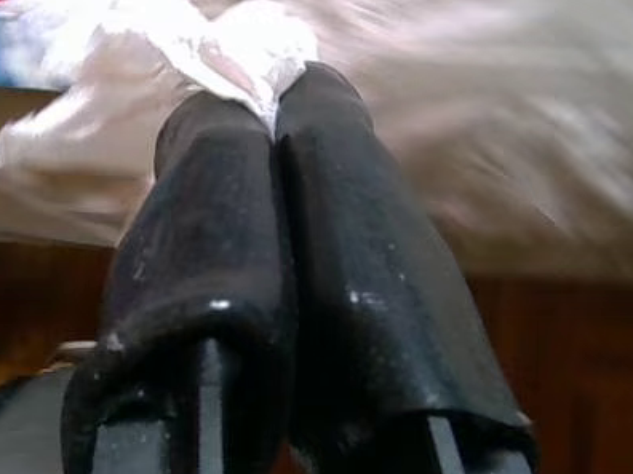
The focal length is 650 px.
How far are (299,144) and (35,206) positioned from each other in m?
0.230

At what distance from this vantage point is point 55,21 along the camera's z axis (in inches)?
8.47

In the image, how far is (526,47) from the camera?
0.870ft

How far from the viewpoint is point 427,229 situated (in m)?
0.072

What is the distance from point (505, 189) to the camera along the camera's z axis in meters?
0.293

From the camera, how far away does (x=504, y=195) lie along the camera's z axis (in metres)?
0.295

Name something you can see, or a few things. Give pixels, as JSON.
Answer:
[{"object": "white crumpled tissue", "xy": [136, 56]}]

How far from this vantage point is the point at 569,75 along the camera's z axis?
0.889 feet

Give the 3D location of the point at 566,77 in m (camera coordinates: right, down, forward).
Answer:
(0.102, -0.066, 0.271)

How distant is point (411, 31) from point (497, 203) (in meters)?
0.090

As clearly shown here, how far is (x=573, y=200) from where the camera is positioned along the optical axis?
0.301m

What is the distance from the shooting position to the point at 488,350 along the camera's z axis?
78 mm

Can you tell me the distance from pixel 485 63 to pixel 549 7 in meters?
0.034

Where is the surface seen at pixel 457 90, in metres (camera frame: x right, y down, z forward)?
(0.057, -0.060, 0.265)

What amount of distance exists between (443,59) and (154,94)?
0.184 meters
